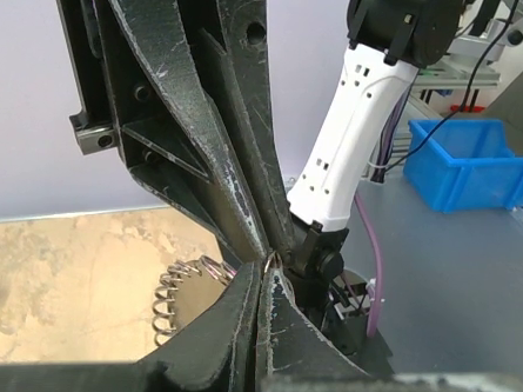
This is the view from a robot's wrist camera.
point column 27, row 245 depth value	66.0 centimetres
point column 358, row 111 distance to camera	45.8 centimetres
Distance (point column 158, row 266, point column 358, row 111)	36.0 centimetres
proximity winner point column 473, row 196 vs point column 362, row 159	point column 362, row 159
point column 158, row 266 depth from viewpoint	65.0 centimetres
